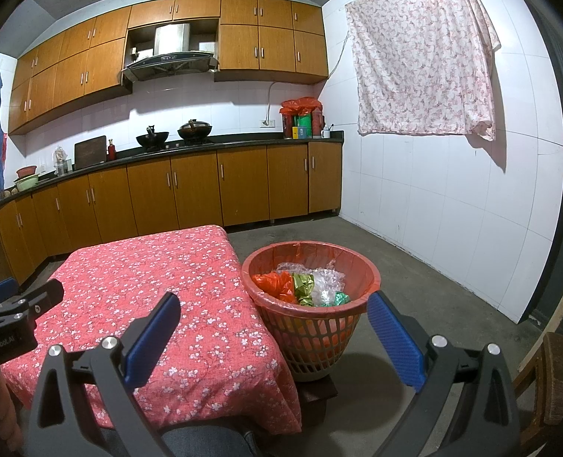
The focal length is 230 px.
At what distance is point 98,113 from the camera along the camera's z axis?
1541 mm

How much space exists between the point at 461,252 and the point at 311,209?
1368 mm

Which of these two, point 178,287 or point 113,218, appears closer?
point 178,287

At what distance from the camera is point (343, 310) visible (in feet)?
1.063

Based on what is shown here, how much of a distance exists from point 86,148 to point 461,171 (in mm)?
3069

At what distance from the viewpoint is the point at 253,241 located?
68.81 inches

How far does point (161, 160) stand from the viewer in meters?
1.521

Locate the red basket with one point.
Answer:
[369,286]

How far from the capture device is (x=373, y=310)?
10.6cm

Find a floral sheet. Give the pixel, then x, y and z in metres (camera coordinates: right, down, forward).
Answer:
(421, 68), at (0.891, -1.012, 0.964)

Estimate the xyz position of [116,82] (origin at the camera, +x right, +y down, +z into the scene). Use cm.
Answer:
(-139.7, -126.1, 125.6)

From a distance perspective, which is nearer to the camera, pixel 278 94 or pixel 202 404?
pixel 202 404

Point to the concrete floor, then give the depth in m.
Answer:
(394, 259), 1.382 m

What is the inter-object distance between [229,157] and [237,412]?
5.641 feet

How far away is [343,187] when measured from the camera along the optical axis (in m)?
2.095

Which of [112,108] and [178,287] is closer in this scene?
[178,287]

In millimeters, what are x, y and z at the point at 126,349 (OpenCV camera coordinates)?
(-55, 44, 59)

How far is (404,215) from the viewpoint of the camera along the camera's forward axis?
1.439 metres

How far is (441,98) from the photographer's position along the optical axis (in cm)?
91.6

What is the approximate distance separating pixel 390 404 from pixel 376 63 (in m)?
2.016
